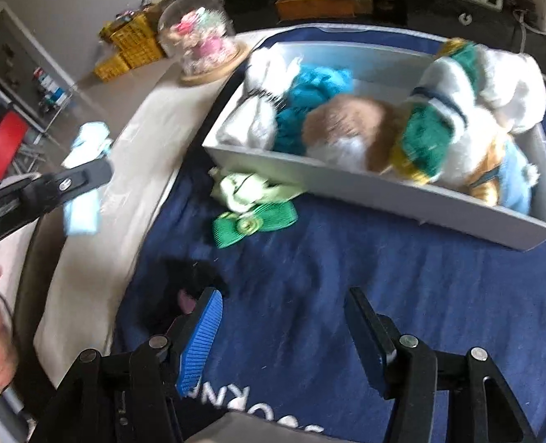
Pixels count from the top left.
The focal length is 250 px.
- I want to know how far point 224,151 is from the camera. In mm, please.
- 198 millimetres
- Estimate the distance between the camera and point 395,274. In mm, please.
- 166 millimetres
- Point 118,177: how much farther than point 442,245? In mm, please.
- 148 millimetres
